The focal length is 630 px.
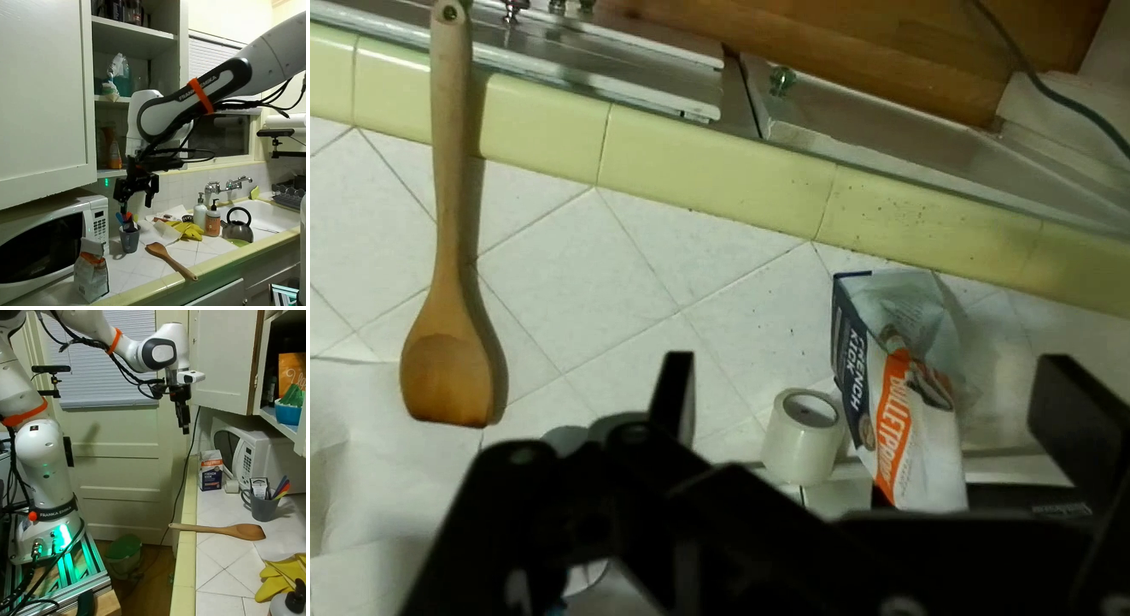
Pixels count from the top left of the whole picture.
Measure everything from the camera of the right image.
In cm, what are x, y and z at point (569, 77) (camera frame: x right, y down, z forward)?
(-10.6, -16.3, 44.7)

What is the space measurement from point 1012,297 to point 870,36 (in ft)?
3.245

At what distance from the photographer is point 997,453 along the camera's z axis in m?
0.516

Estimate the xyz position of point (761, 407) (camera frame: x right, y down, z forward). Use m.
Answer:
(0.034, 0.081, 0.512)

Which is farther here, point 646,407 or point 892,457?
point 646,407

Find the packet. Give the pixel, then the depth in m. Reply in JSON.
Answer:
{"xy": [900, 403], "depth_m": 0.365}

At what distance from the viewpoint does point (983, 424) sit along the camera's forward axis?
513mm

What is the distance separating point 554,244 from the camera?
17.89 inches

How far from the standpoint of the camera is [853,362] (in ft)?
1.412

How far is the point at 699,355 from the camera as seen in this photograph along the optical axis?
1.607 ft

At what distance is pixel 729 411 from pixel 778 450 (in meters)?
0.052

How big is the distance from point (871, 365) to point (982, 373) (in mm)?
145

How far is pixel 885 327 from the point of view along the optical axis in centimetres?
39.7

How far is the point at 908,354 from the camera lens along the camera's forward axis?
0.376 m

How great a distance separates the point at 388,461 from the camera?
0.546 meters

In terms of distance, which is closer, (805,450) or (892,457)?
(892,457)

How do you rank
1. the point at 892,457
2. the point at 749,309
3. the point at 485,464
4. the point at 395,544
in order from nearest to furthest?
the point at 485,464 → the point at 892,457 → the point at 749,309 → the point at 395,544

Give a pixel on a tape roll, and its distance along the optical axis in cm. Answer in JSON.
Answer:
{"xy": [801, 438], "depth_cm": 47.1}

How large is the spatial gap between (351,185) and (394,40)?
10.5 cm
